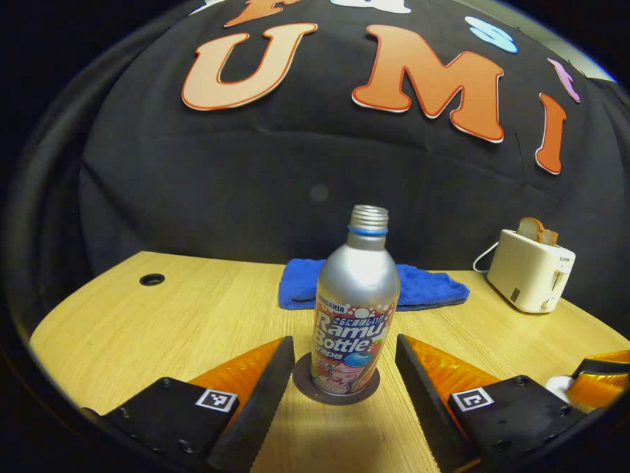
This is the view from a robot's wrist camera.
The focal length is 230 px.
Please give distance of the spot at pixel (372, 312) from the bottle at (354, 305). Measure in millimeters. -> 14 millimeters
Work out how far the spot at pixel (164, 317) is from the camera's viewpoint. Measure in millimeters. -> 274 millimeters
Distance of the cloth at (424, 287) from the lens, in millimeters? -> 374 millimeters
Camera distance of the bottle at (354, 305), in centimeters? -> 14.2 centimeters
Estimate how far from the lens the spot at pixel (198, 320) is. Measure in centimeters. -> 28.7 centimeters
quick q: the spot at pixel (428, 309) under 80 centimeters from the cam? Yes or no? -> yes
